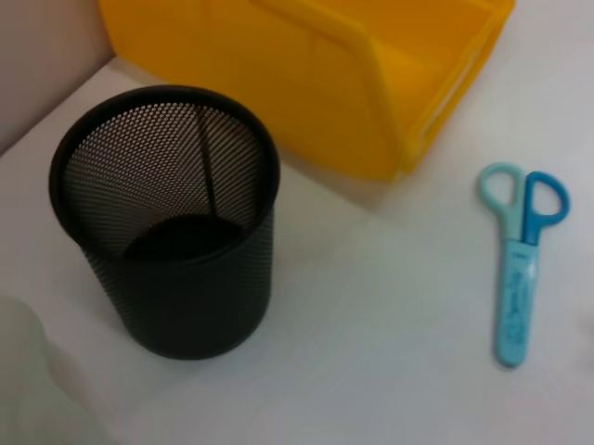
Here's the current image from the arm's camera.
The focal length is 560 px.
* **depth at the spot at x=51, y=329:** 279 millimeters
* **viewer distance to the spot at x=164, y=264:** 187 millimeters
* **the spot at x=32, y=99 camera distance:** 340 millimeters
